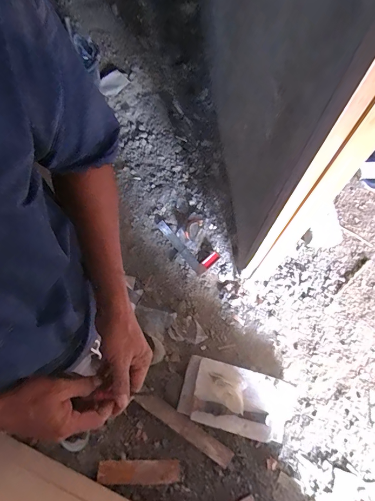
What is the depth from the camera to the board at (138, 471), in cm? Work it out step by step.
Edges: (96, 472), (180, 472)
Actual span across the view ≈ 30.2 cm
Apparent span = 180 − 96 = 84 px
Focal length ≈ 330 px
Distance from the camera = focal length × actual span / apparent span = 330 × 30.2 / 84 = 118.6 cm
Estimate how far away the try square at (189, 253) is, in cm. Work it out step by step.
Edges: (156, 223), (218, 259)
Actual span across the view ≈ 31.6 cm
Apparent span = √((218 − 156)² + (259 − 223)²) = 72 px
Distance from the camera = focal length × actual span / apparent span = 330 × 31.6 / 72 = 144.8 cm
